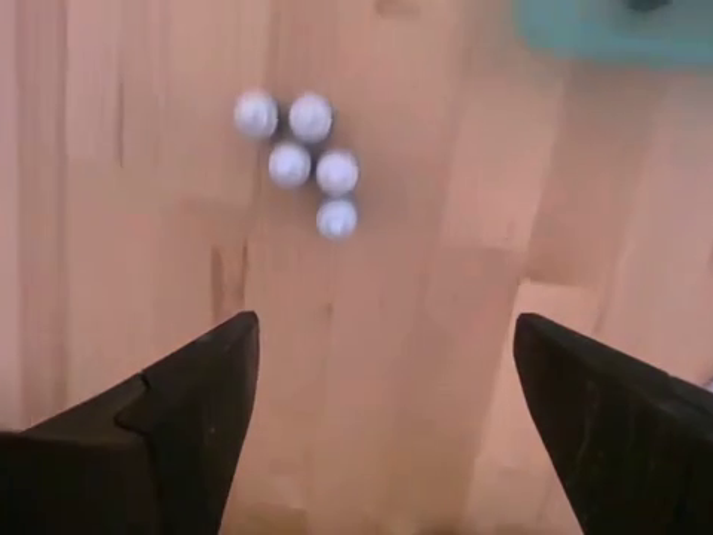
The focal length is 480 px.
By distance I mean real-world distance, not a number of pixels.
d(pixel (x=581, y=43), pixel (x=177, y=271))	22 cm
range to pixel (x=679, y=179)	24 cm
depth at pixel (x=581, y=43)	22 cm
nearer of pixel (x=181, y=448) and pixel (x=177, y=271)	pixel (x=181, y=448)
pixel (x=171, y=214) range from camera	24 cm
